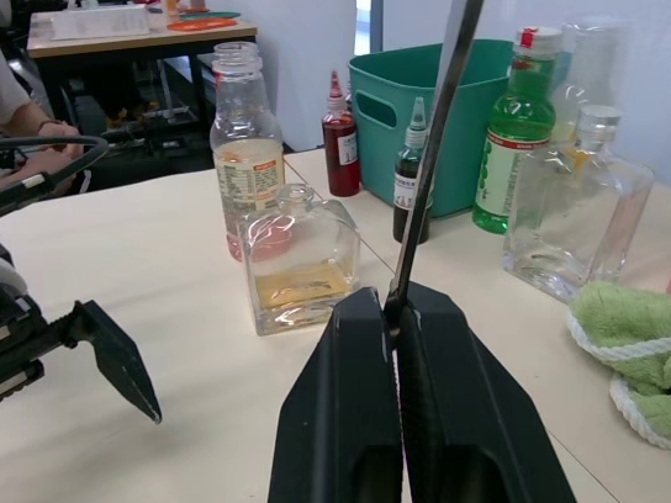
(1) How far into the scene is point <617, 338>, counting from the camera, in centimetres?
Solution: 34.0 centimetres
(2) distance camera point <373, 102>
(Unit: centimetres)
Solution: 53.1 centimetres
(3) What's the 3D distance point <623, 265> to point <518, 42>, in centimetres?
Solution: 22.9 centimetres
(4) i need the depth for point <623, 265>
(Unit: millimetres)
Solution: 454 millimetres
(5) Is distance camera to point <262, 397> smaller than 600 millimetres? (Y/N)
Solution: Y
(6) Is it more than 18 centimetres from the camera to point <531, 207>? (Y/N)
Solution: Y
